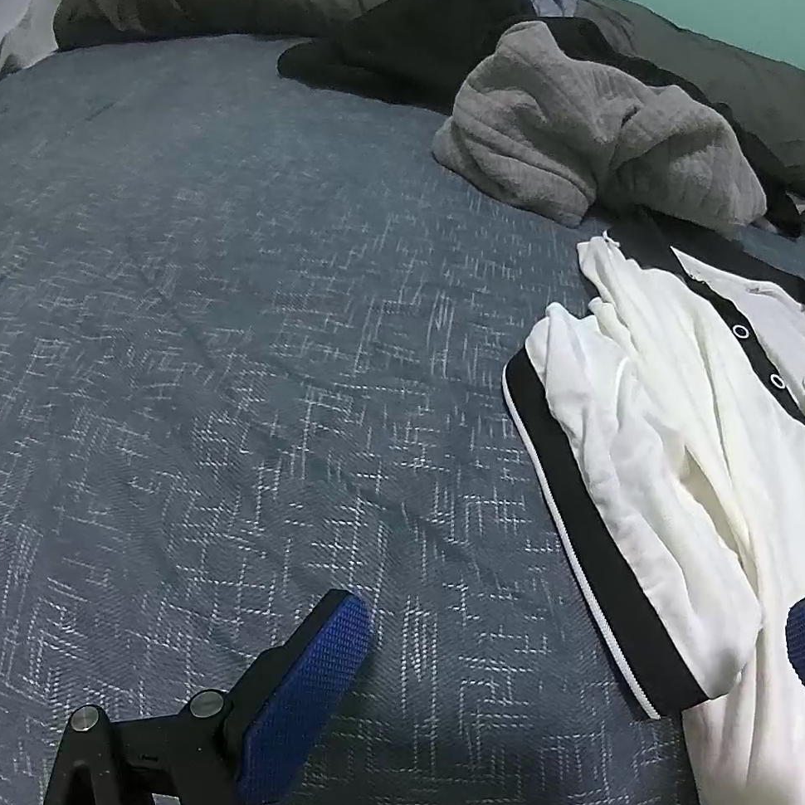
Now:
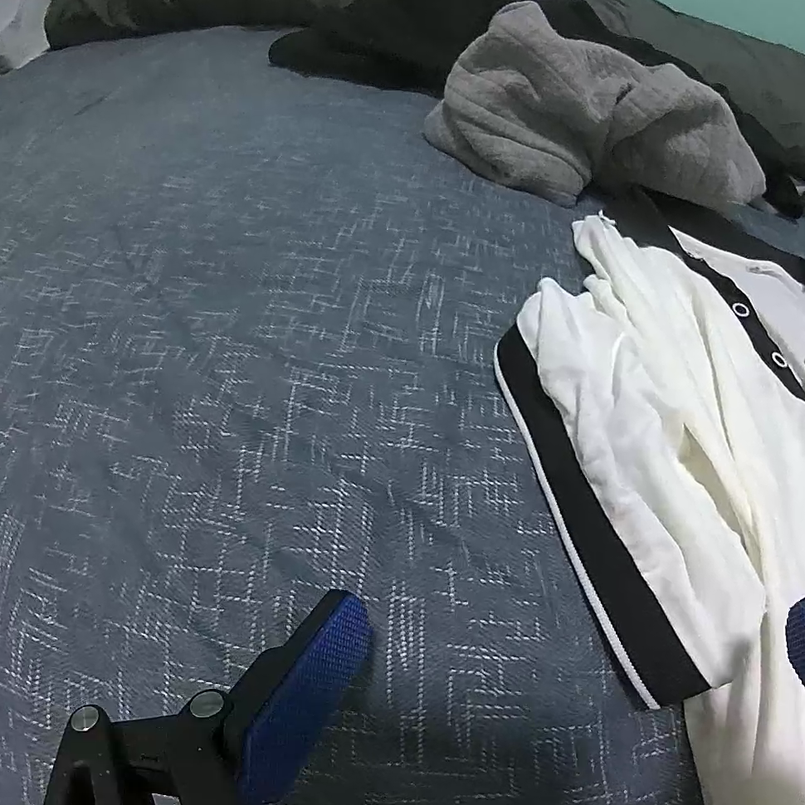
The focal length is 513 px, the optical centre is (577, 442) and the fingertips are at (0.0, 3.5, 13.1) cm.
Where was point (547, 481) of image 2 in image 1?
[553, 501]
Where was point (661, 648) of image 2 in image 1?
[661, 661]
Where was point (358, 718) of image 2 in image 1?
[372, 726]
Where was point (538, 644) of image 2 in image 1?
[544, 657]
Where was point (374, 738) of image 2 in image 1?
[389, 745]
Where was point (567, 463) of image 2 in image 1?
[573, 484]
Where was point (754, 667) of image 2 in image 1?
[750, 679]
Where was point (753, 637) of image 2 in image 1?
[748, 652]
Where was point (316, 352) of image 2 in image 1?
[330, 372]
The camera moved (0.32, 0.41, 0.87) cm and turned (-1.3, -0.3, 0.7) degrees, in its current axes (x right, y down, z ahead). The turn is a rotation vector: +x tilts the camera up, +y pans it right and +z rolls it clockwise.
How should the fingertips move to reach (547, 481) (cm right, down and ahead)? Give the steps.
Same point in image 1: (553, 501)
Lens distortion: small
With the camera's turn undone = (553, 501) rotated by (1.3, 0.3, -0.7) degrees = (556, 489)
Shift in x = 556 - 547 = 9 px, too small to triangulate
Depth ~ 18.9 cm
Right of the camera = (x - centre x) * depth / focal length = (547 - 577) * 18.9 / 513 = -1.1 cm
Down from the camera = (y - centre y) * depth / focal length = (481 - 442) * 18.9 / 513 = 1.4 cm
From the fingertips = (right, down, depth) - fingertips = (-1.1, 1.4, 18.9) - (0.0, 3.5, 13.1) = (-1.1, -2.1, 5.8) cm
Would closing now pinch that exact spot? no
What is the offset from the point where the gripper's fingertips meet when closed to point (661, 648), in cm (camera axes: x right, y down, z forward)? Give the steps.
Same point in image 1: (661, 661)
Lens distortion: too large to triangulate
Depth ~ 15.0 cm
Right of the camera ~ 2.7 cm
Down from the camera ~ 6.5 cm
From the fingertips = (right, down, depth) - fingertips = (2.7, 6.5, 15.0) - (0.0, 3.5, 13.1) = (2.7, 3.0, 1.9) cm
Would closing now pinch that exact spot? no
